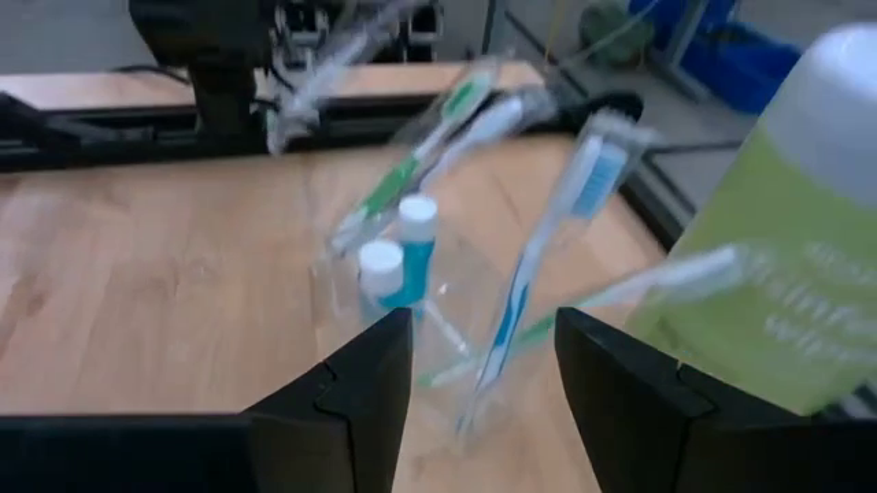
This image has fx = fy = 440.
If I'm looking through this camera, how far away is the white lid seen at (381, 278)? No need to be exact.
23 cm

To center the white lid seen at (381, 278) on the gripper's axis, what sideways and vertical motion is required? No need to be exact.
4 cm left, then 4 cm down

